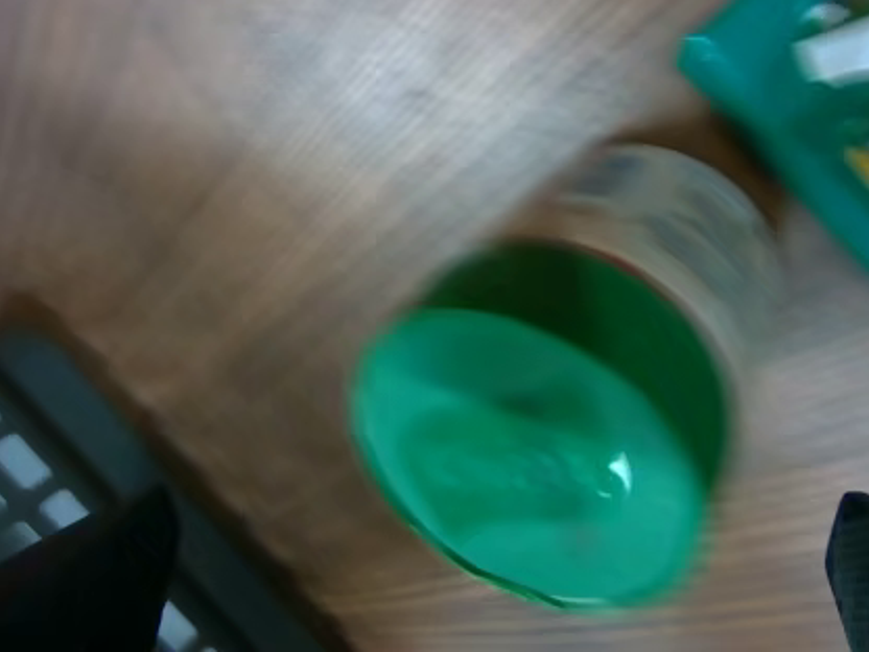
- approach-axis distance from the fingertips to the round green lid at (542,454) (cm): 1.5
